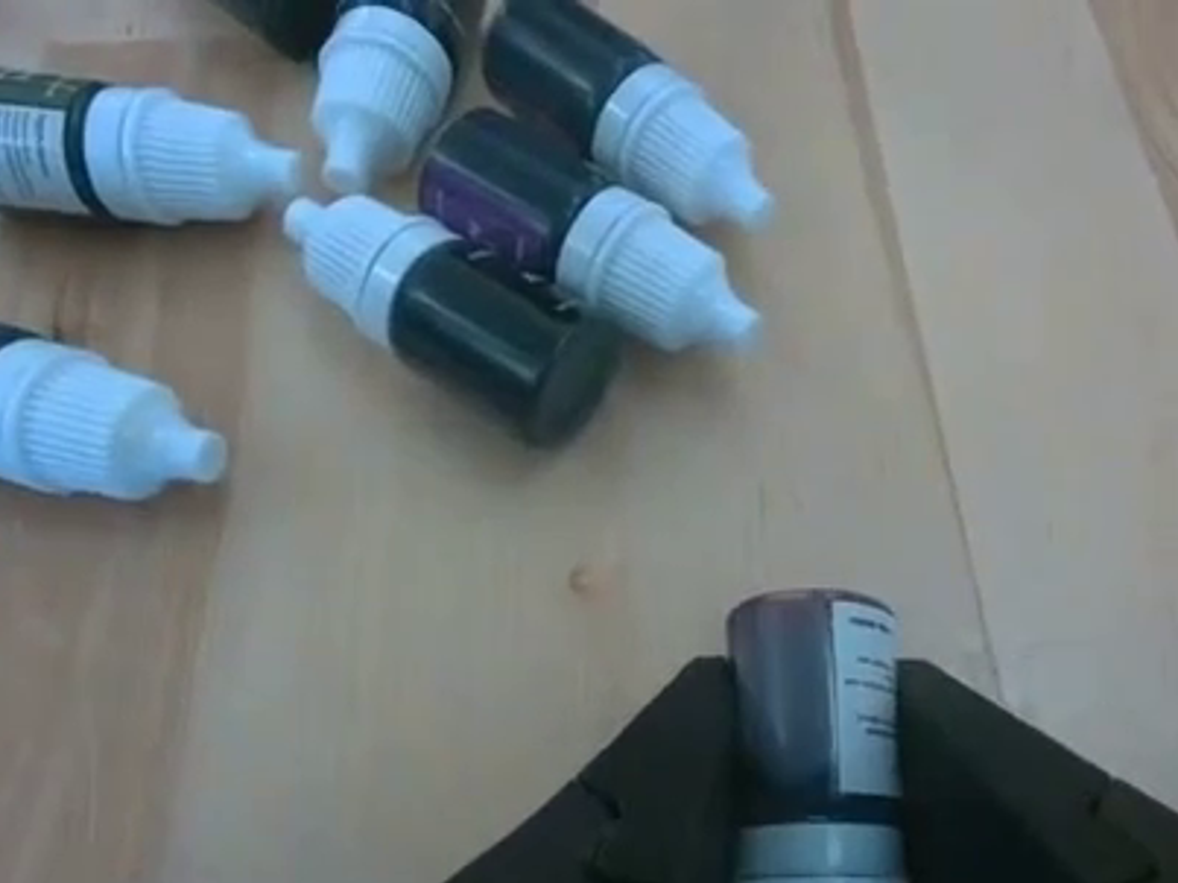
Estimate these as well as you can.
**Question:** If I want to set a napkin beside the white cap at (667, 144) on the side facing the small dark food coloring bottle at (428, 290), which side of the white cap at (667, 144) is that in the image, left or right?
**Answer:** left

**Question:** Cutting away the image from the bottom up, is the white cap at (667, 144) gone before the small dark food coloring bottle at (428, 290)?
**Answer:** no

**Question:** Suppose something hits the white cap at (667, 144) on the side opposite the small dark food coloring bottle at (428, 290). Does the white cap at (667, 144) move right or left in the image?
**Answer:** left

